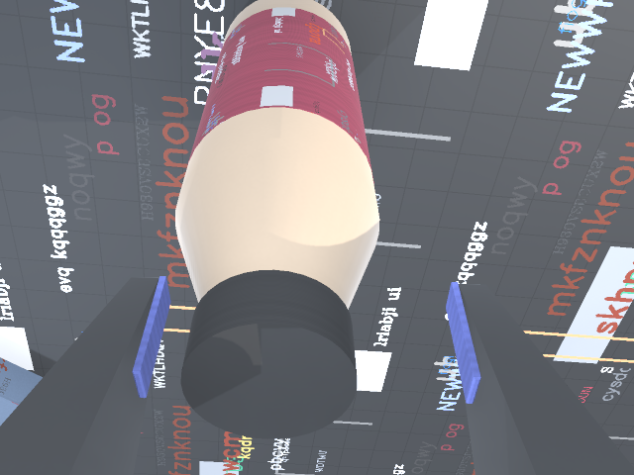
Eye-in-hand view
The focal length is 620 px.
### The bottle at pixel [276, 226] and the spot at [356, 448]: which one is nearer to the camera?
bottle at pixel [276, 226]

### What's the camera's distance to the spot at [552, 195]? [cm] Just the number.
26.3

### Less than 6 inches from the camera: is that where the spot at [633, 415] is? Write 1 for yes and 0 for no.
0

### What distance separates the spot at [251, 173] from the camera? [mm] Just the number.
124

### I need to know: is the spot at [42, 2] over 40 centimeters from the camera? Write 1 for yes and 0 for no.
0

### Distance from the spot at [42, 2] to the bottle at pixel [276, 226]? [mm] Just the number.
150

